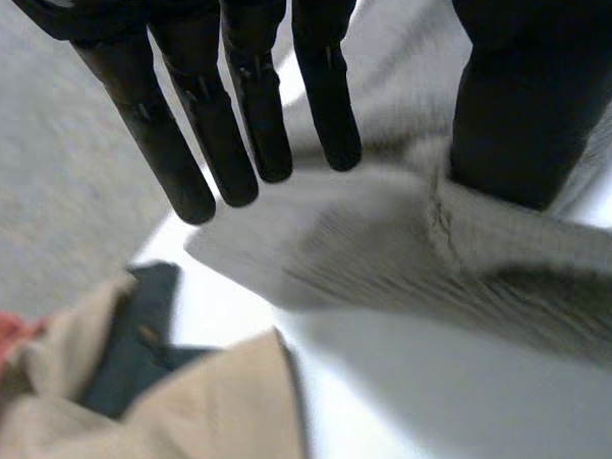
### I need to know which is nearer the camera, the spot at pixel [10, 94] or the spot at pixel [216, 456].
the spot at pixel [216, 456]

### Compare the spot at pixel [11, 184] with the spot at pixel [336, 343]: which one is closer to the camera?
the spot at pixel [336, 343]

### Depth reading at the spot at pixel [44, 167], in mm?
558 millimetres

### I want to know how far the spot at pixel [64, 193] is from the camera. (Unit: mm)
573 millimetres

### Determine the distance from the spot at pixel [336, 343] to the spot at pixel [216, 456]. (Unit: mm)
65 millimetres

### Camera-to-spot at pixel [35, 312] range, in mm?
574 millimetres

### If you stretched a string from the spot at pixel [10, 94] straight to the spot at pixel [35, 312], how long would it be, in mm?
300 millimetres

